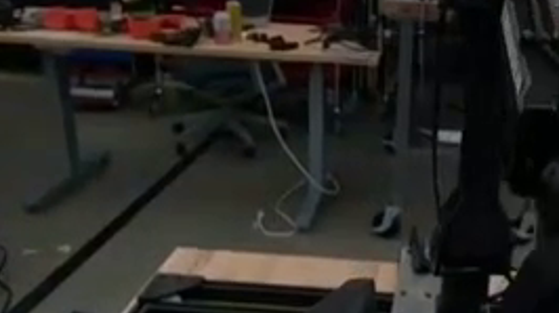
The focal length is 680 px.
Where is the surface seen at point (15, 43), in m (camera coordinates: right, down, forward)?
(-1.074, -0.469, 3.210)

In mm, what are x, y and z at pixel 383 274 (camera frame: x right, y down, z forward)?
(139, 157, 900)

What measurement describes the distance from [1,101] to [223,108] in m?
1.753

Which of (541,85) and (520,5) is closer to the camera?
(541,85)

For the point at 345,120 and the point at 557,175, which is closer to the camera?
the point at 557,175

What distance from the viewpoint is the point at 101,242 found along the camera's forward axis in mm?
3078

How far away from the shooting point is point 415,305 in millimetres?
794

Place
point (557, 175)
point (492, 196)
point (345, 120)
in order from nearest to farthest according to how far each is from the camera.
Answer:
point (557, 175), point (492, 196), point (345, 120)

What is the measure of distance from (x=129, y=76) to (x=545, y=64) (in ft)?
16.581

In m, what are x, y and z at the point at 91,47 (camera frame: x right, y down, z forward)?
(-0.746, -0.443, 3.078)

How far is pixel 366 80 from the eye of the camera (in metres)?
4.698

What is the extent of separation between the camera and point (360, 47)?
2.952 meters

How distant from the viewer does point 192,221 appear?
3.239 m

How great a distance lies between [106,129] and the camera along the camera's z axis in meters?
4.545

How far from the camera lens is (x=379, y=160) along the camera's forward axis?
150.66 inches

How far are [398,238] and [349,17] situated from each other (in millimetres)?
1177

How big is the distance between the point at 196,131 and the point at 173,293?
342.6cm

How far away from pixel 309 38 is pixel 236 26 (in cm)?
32.6

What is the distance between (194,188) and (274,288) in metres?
2.748

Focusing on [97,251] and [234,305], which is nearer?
[234,305]

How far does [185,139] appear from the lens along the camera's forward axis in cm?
420.0

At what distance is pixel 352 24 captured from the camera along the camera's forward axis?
10.705 feet

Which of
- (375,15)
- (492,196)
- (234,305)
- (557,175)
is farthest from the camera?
(375,15)
